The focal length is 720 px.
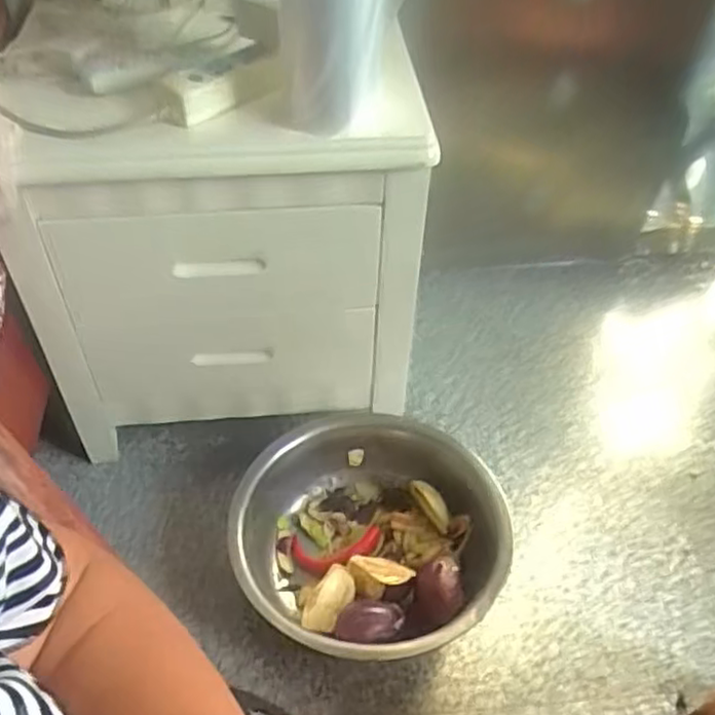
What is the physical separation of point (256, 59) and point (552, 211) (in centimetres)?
79.8

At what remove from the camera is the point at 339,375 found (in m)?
0.967

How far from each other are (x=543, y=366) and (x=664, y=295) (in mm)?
413

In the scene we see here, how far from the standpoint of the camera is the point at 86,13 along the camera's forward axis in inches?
34.77

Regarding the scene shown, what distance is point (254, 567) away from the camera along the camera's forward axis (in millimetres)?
900

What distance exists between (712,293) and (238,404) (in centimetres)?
100.3

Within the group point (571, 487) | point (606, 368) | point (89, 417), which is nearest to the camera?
point (89, 417)

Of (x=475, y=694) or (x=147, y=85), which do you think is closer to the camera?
(x=147, y=85)

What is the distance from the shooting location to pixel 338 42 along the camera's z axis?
81.8 cm

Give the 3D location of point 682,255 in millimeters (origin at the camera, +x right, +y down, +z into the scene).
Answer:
(642, -198, 1472)

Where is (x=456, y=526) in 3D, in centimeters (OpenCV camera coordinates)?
(13.3, 22.8, 95.4)

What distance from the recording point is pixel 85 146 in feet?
2.285

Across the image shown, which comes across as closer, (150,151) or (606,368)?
(150,151)

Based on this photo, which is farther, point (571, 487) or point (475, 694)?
point (571, 487)

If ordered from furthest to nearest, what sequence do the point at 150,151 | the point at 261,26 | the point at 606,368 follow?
the point at 606,368
the point at 261,26
the point at 150,151

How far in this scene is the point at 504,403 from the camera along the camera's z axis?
1166mm

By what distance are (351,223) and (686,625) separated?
657 millimetres

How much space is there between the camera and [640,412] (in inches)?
45.75

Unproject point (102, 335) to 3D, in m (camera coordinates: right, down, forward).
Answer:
(-0.313, -0.026, 0.875)

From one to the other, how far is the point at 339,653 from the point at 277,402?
354mm

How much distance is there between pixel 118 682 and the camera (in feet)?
0.868

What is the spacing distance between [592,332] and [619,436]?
0.244 metres

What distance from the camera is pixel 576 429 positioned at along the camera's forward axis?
114.0cm
